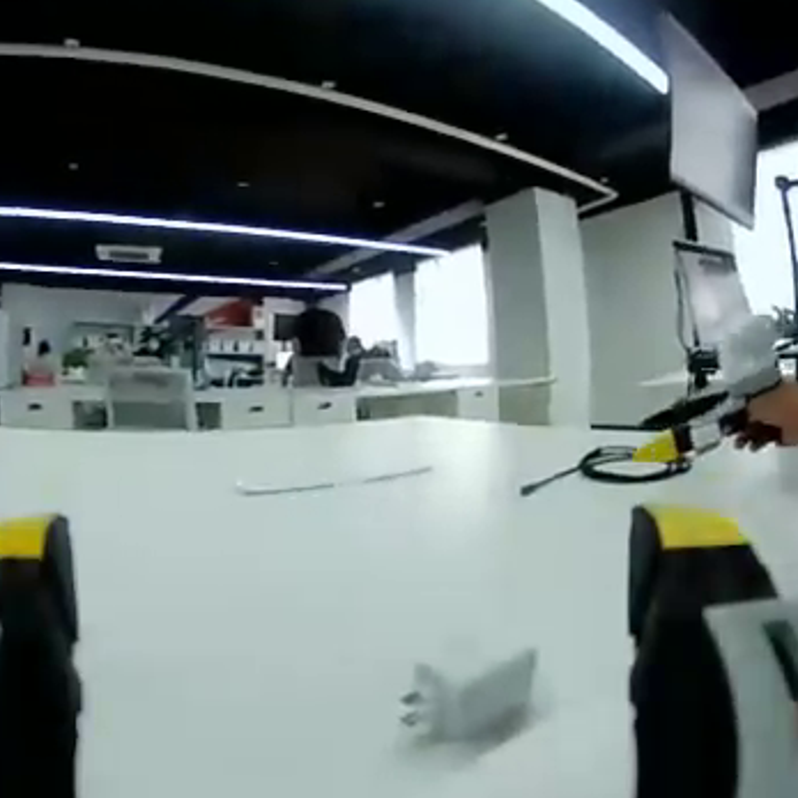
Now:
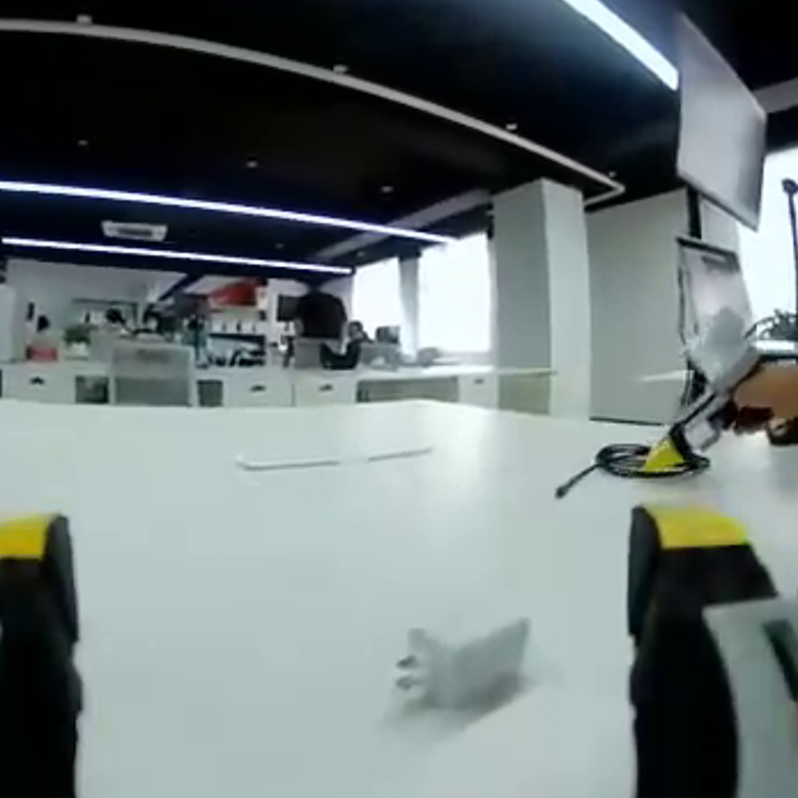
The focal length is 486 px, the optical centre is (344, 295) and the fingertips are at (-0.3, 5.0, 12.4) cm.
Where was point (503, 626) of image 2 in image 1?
[510, 659]
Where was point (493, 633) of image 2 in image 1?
[500, 667]
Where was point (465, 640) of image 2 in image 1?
[471, 676]
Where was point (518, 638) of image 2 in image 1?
[525, 670]
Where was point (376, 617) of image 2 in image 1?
[378, 647]
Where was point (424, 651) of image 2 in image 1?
[429, 688]
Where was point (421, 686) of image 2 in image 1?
[428, 722]
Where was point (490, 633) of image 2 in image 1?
[497, 667]
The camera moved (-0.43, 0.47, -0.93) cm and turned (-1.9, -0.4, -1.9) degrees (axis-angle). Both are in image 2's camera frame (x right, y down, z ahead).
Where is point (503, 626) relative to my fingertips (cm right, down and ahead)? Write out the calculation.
In image 1: (510, 659)
Lens distortion: too large to triangulate
Depth by eye ≈ 16.7 cm
Right of the camera ≈ 6.9 cm
Down from the camera ≈ 14.4 cm
Offset = (right, down, depth) − fingertips = (6.9, 14.4, 16.7) − (-0.3, 5.0, 12.4) = (7.2, 9.4, 4.3) cm
Between the fingers? no
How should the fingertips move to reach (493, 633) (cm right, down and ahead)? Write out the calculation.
In image 1: (500, 667)
Lens distortion: too large to triangulate
Depth by eye ≈ 16.2 cm
Right of the camera ≈ 6.3 cm
Down from the camera ≈ 14.3 cm
Offset = (right, down, depth) − fingertips = (6.3, 14.3, 16.2) − (-0.3, 5.0, 12.4) = (6.6, 9.3, 3.8) cm
Between the fingers? no
